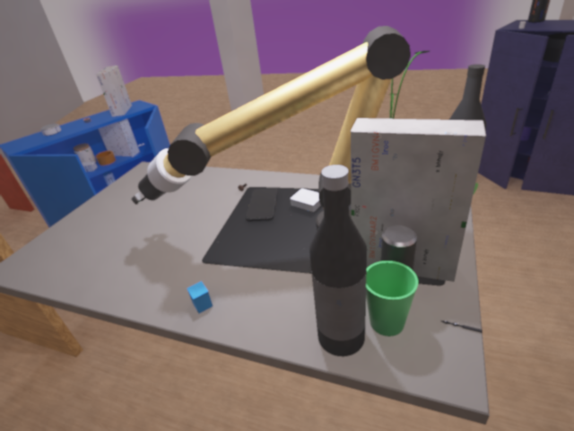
**Please tell me the depth of the bottle located at x=338, y=270 as seen from the camera. Report lengths in cm.**
45 centimeters

**How far off is the box located at x=415, y=186 from whoever took this picture, in cm?**
57 centimeters

**distance the box located at x=415, y=186 and the bottle located at x=338, y=270
Report lengths in cm.**
21 centimeters

**Could you figure out which of the spot at x=252, y=186 and the cup located at x=389, y=285 is farther away?**
the spot at x=252, y=186

**From the camera's point of view, which is nearer: the spot at x=570, y=344 or the block located at x=200, y=297?**
the block located at x=200, y=297

**In this image, which is closer: the spot at x=494, y=326 or the spot at x=98, y=145?**
the spot at x=494, y=326

